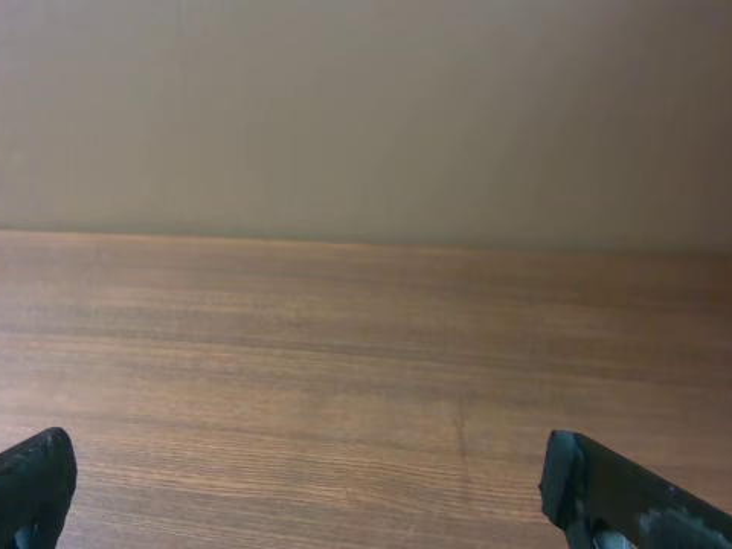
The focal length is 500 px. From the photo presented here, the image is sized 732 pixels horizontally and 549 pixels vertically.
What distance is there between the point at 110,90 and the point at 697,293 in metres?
0.696

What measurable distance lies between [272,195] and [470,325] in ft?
0.990

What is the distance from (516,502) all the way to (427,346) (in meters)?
0.160

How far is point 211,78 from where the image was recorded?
0.557 meters

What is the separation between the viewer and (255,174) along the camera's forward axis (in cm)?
61.2

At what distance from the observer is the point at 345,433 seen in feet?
1.143

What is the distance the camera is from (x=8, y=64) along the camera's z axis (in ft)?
1.790

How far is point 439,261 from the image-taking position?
1.961 feet

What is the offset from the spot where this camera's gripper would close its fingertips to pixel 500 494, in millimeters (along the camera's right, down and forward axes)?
(91, 100, 217)

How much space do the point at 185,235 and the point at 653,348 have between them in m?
0.543

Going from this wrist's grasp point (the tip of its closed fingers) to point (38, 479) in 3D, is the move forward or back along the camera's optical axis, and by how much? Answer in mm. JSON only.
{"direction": "back", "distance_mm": 18}

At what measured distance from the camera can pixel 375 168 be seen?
608 mm

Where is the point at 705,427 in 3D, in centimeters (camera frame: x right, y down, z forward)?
(24.0, 10.9, 37.5)

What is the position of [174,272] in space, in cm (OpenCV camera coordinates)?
(-21.9, -0.3, 54.6)

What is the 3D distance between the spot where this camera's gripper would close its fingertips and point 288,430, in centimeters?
26.7

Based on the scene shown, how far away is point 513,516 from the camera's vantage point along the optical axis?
29.9 cm

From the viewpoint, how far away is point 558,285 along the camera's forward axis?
1.822ft

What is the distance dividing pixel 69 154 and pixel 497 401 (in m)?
0.581

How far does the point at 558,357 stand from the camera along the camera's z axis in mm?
442

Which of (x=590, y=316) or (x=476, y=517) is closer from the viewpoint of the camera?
(x=476, y=517)

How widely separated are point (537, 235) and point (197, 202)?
438 mm

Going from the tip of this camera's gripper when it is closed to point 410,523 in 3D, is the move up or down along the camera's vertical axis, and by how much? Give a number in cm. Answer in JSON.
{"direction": "down", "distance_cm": 11.0}

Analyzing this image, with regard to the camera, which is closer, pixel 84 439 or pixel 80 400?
pixel 84 439

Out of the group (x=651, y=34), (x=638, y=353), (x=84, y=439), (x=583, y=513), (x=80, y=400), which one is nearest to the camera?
(x=583, y=513)

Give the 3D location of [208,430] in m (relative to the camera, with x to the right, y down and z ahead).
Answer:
(-0.112, 0.111, 0.340)

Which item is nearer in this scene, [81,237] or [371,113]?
[371,113]

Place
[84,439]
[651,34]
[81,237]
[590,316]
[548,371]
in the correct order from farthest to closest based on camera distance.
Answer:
[81,237] > [651,34] > [590,316] > [548,371] > [84,439]
